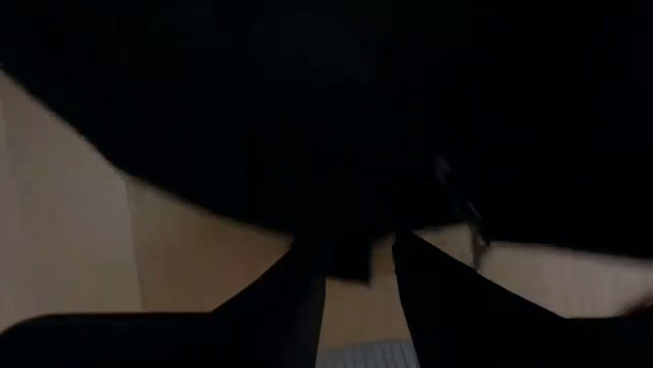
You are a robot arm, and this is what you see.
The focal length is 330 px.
Looking through the camera, pixel 76,289 is about one hundred thirty-eight millimetres away.
Pixel 35,155 lies at roughly one hundred thirty-four millimetres from the camera.
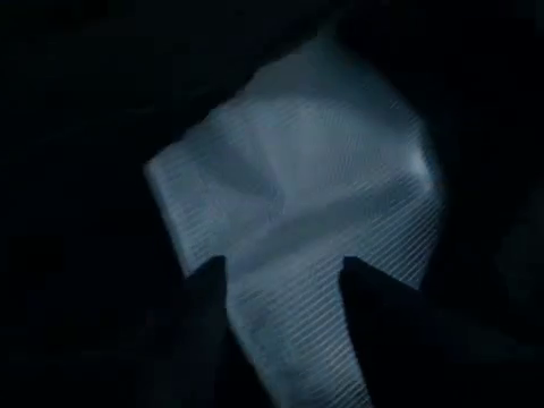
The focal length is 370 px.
Looking through the camera, pixel 434,312 is about seventy-two millimetres away.
Pixel 388,282 lies at roughly eighty-six millimetres from the camera.
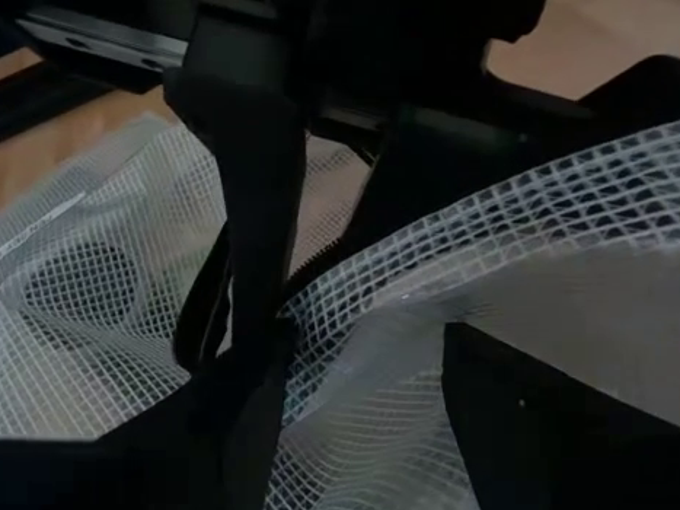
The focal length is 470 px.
Looking through the camera, pixel 114,105 is about three hundred eighty-three millimetres away.
Pixel 42,112 lies at roughly three hundred ninety-five millimetres from the camera.
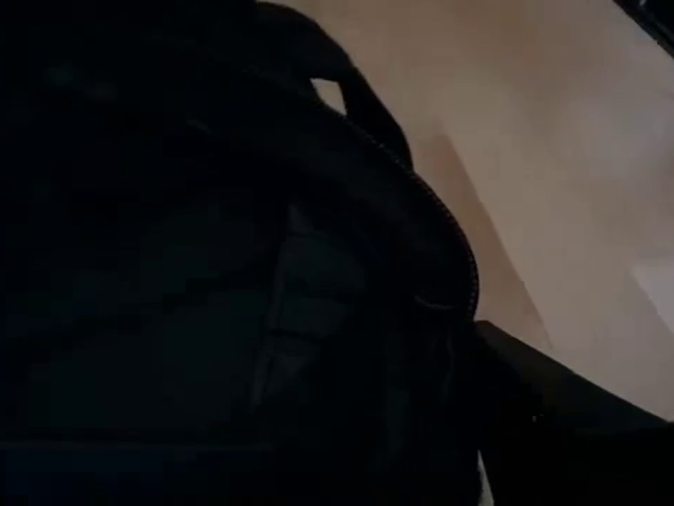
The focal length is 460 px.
Looking through the camera, pixel 659,338 is about one hundred thirty-eight millimetres away.
Pixel 605,35 lies at roughly two hundred thirty-nine millimetres from the camera.
